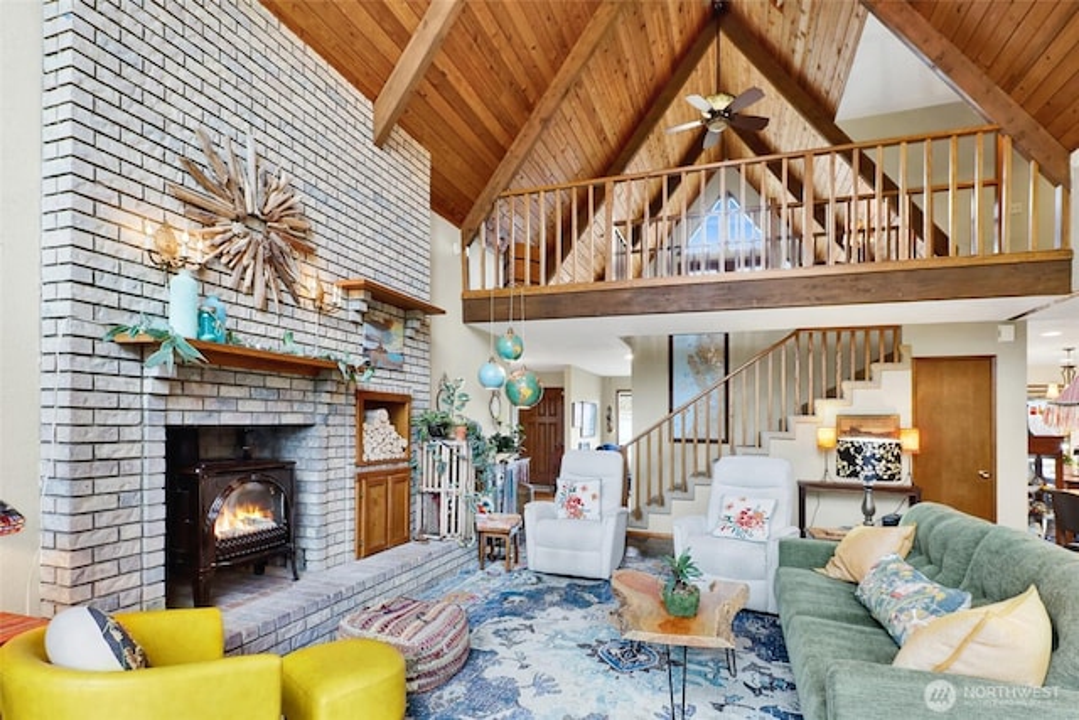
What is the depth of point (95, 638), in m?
1.69
